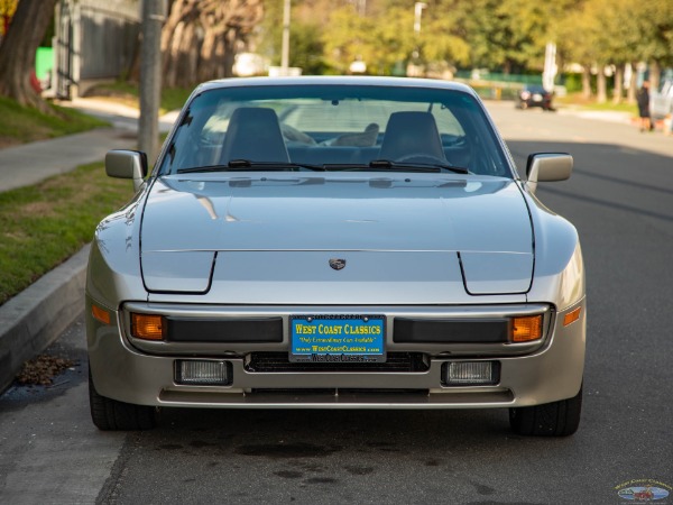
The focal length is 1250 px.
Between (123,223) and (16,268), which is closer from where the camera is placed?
(123,223)

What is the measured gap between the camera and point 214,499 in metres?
4.16

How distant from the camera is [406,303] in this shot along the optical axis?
4398 millimetres

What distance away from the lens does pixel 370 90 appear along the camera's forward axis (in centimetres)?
636

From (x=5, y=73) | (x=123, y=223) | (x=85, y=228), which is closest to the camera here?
(x=123, y=223)

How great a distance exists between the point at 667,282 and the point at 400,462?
17.4 feet

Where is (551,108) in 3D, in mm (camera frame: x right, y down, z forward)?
(11235, -7539, 65188)

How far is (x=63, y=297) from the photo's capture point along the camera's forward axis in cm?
749

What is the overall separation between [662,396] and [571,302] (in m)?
1.40

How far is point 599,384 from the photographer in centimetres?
598

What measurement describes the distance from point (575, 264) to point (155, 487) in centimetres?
177

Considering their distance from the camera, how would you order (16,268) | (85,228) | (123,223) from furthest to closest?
(85,228), (16,268), (123,223)

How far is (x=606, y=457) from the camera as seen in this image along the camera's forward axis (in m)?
4.72

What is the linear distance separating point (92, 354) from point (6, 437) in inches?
23.9

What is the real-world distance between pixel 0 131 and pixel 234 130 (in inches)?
593

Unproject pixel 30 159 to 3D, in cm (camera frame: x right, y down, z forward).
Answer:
(-414, -125, 1688)

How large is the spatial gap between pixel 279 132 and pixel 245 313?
1.86 metres

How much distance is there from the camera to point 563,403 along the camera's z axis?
482 centimetres

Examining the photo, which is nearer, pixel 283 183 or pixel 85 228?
pixel 283 183

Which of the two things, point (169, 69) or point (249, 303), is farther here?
point (169, 69)

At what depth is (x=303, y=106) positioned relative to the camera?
23.0 feet

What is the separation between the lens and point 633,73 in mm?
76312

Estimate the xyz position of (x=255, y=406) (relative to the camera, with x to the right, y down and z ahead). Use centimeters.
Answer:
(-29, 55, 444)
